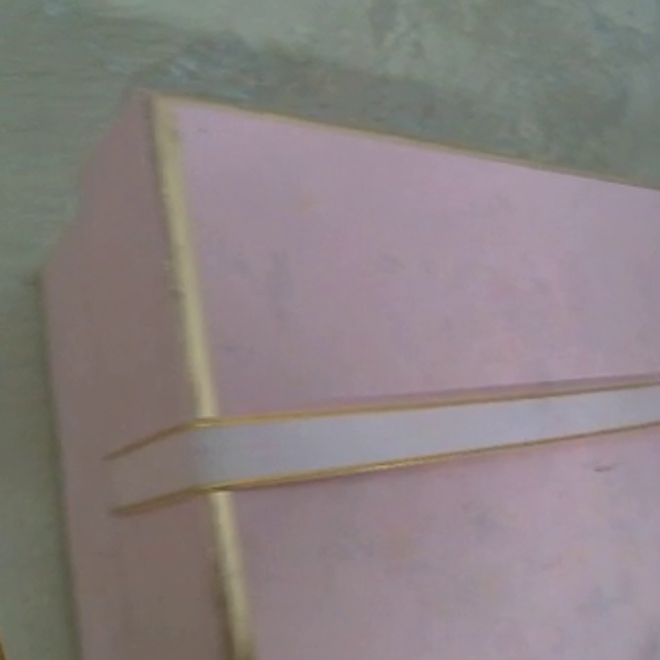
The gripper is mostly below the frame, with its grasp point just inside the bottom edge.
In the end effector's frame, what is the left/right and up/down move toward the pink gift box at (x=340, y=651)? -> Aiming the tool tip at the pink gift box without moving forward requires 0.0 cm to the left and 1.2 cm down.
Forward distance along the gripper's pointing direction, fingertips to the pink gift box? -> Depth-wise, along the approach, the pink gift box lies in front of the fingers by 1.1 cm.
